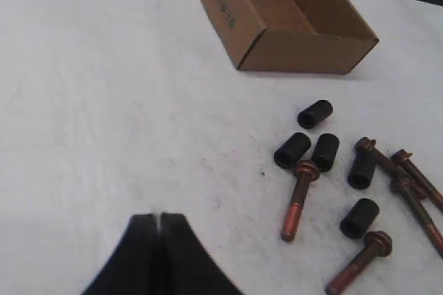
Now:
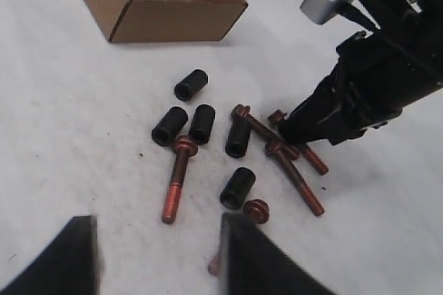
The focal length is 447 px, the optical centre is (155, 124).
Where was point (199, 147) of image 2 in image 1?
[320, 174]
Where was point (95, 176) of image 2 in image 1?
[221, 187]
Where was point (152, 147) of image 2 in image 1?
[274, 168]
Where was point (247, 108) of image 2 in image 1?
[372, 142]
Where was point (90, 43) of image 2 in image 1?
[220, 69]
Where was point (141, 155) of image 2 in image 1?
[262, 174]
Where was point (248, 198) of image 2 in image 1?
[370, 229]
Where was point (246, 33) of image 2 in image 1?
[374, 68]
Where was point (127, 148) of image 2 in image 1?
[250, 166]
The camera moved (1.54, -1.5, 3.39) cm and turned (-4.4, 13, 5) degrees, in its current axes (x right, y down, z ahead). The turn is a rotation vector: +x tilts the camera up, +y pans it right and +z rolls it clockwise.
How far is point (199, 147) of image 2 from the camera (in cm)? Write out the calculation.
In image 1: (320, 174)
Lens distortion: small
With the camera's turn undone = (320, 174) rotated by (4.4, -13, -5) degrees = (214, 128)
Parallax in y = 128 − 147 = -19 px
Pixels from centre = 128 − 124 = 4 px
Depth = (focal length × move down − pixels from centre × move ahead) / parallax = (447 × (-1.5) − 4 × 3.39) / (-19) = (-670.5 − 13.56) / (-19) = -684.06 / (-19) = 36.0 cm
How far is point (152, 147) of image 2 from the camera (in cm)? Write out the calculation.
In image 1: (274, 168)
Lens distortion: small
With the camera's turn undone = (274, 168) rotated by (4.4, -13, -5) degrees = (171, 127)
Parallax in y = 127 − 147 = -20 px
Pixels from centre = 127 − 124 = 3 px
Depth = (focal length × move down − pixels from centre × move ahead) / parallax = (447 × (-1.5) − 3 × 3.39) / (-20) = (-670.5 − 10.17) / (-20) = -680.67 / (-20) = 34.0 cm
